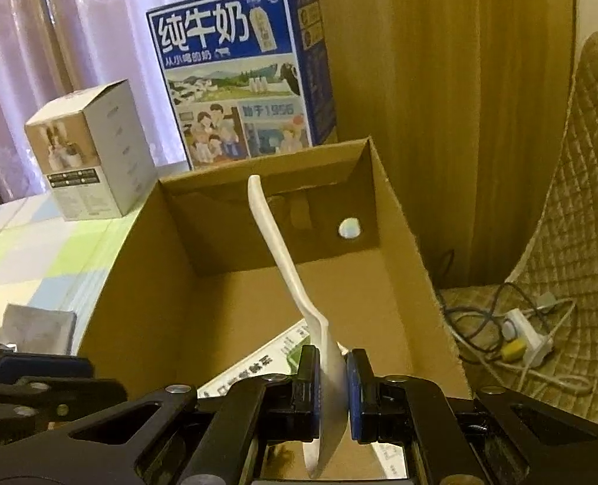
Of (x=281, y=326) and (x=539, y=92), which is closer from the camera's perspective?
(x=281, y=326)

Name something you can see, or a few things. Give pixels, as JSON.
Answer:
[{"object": "white plastic spoon", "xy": [286, 258]}]

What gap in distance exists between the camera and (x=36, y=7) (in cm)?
114.2

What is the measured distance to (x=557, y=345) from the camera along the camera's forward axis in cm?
66.4

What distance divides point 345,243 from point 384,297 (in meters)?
0.08

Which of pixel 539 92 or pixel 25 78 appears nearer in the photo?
pixel 539 92

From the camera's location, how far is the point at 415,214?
831 mm

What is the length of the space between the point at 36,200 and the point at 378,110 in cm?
64.9

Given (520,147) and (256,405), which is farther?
(520,147)

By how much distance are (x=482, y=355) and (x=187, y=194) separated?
1.772 ft

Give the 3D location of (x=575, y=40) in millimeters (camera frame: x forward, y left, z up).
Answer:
(621, -489, 369)

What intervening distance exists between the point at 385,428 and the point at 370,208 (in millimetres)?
358

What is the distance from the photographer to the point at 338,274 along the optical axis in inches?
17.47

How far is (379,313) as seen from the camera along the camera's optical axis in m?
0.40

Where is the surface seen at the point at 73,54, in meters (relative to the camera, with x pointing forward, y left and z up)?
(1.262, 0.772, 0.635)

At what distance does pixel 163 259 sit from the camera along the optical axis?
396 mm

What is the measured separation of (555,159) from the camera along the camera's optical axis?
30.15 inches

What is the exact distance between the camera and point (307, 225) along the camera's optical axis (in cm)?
44.0
